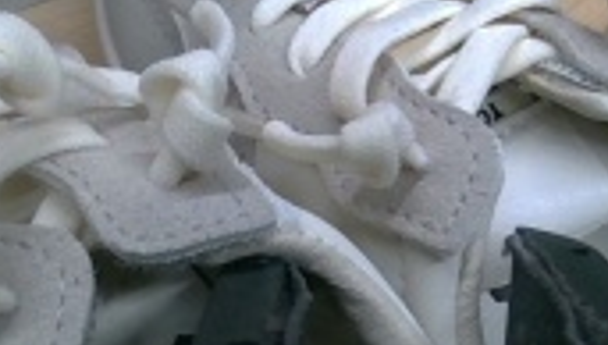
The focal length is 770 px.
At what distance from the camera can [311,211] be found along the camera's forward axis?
9.7cm

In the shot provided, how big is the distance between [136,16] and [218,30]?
2.9 cm

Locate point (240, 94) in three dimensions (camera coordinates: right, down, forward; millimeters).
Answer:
(-10, -12, 120)

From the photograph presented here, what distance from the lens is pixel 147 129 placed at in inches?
3.69

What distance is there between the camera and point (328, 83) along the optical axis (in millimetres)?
117

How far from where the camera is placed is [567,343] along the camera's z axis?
78 millimetres

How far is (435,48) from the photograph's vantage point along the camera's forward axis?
0.120 m

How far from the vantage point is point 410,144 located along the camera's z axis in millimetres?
106

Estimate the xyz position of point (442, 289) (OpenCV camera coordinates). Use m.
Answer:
(0.016, 0.014, 0.088)

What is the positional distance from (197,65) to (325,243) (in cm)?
2.5

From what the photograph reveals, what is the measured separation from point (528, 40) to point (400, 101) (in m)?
0.025

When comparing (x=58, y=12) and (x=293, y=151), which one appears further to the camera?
(x=58, y=12)

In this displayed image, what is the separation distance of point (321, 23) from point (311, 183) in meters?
0.032

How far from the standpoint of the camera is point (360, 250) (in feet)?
0.301

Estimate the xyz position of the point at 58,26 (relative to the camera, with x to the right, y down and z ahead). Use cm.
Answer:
(-5.5, -3.3, 18.0)

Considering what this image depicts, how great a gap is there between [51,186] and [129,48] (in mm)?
66

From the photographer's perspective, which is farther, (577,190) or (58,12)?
(58,12)

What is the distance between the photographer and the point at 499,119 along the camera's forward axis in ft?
0.406

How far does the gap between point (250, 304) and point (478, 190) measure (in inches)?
1.22

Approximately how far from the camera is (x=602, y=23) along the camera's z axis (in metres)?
0.202
